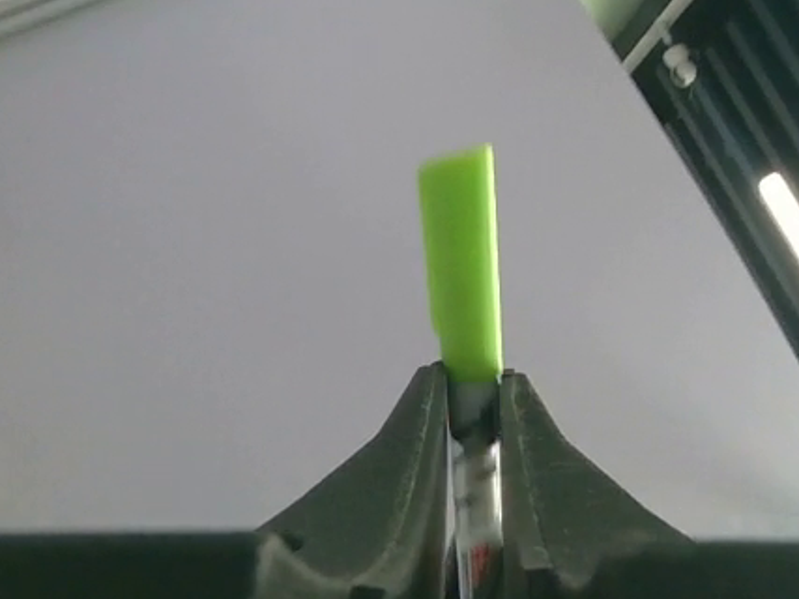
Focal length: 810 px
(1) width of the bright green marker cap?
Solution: Roughly 0.012 meters.
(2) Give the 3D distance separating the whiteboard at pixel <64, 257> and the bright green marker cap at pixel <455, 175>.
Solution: It comes to 0.821 meters.
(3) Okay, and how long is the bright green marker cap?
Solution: I'd say 0.039 meters.
